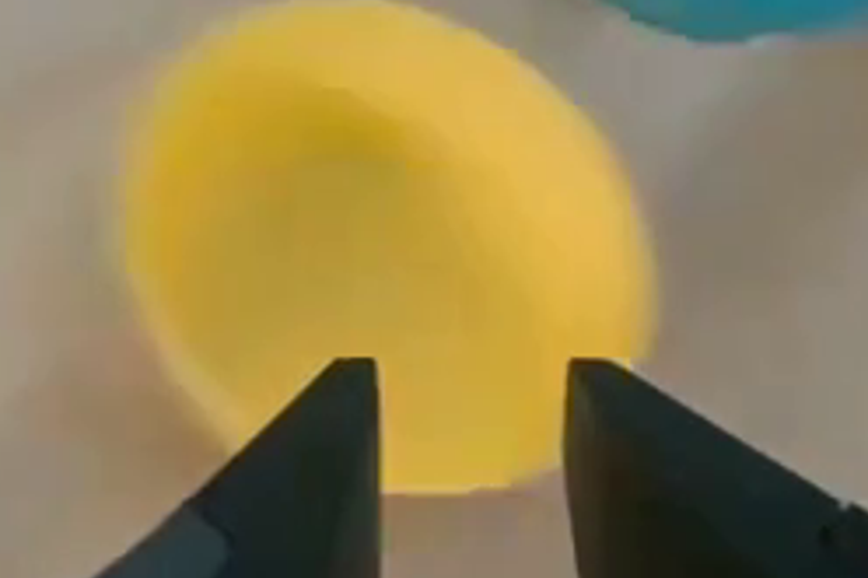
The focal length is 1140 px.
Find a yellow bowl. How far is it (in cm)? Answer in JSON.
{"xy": [376, 211], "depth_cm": 31.9}
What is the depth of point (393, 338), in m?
0.304
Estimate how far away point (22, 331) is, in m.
0.291
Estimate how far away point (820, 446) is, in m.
0.363
